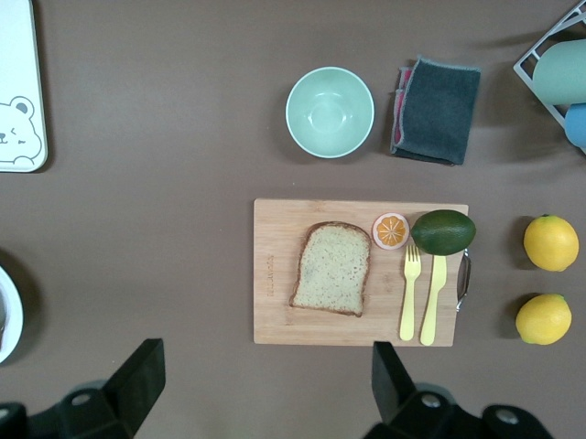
[request] How far ahead of the fingertips, along the approach axis, is the pale yellow fork? A rough figure will do.
[reply] 15 inches
[request] Could you work out how far sideways the hand needs to shift to line up with the green bowl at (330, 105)? A rough figure will do.
[reply] Right: 3 inches
[request] By how much, and which way, is the pale yellow fork off to the side of the gripper? A rough figure will do.
[reply] Right: 8 inches
[request] Where do I need to move, side to side and up and down, to be pointing at the orange slice? A rough figure will do.
[reply] Right: 6 inches, then up: 0 inches
[request] Up or down, going by the wrist camera, to point the end effector at the cutting board at (284, 221)?
[reply] Up
[request] From the fingertips, how far forward (along the gripper axis) is the orange slice? A rough figure will do.
[reply] 15 inches
[request] how much further does the gripper need to advance to be level with the green bowl
A rough figure will do.
[reply] 15 inches
